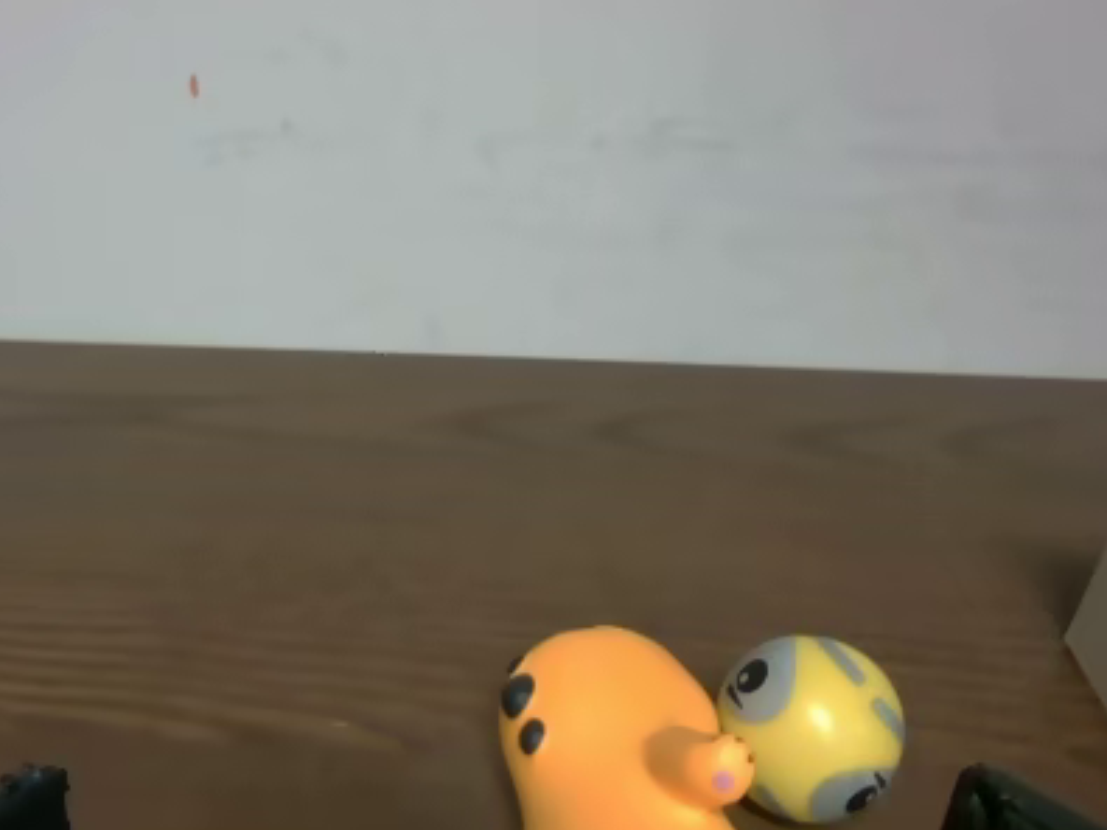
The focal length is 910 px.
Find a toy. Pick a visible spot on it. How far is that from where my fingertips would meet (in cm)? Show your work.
Where the fingertips would meet: pixel (484, 821), depth ≈ 9.5 cm
Toy: pixel (808, 696), depth ≈ 28.1 cm
Forward = object depth - fingertip depth = 28.1 - 9.5 = 18.6 cm
Right of the fingertips ≈ 9.8 cm
Down from the fingertips ≈ 2.7 cm
Total distance = sqrt(forward^2 + right^2 + down^2) = sqrt(18.6^2 + 9.8^2 + 2.7^2) = 21.2 cm
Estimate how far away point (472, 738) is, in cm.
32.4
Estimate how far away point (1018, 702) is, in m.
0.347
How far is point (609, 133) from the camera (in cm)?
53.6
